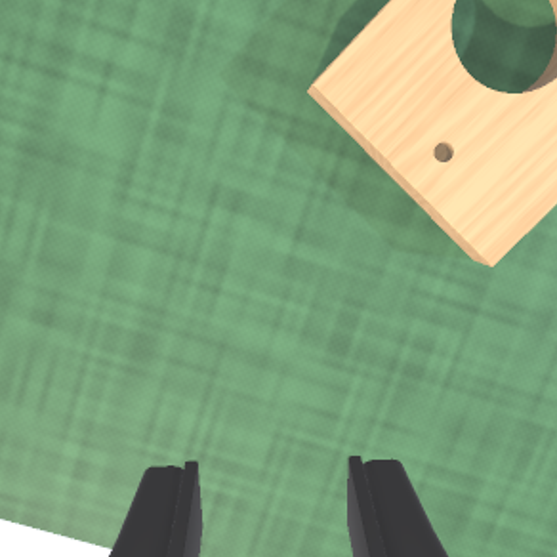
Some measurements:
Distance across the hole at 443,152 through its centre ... 0.6 centimetres
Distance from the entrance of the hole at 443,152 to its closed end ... 0.6 centimetres
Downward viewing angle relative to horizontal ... 81°
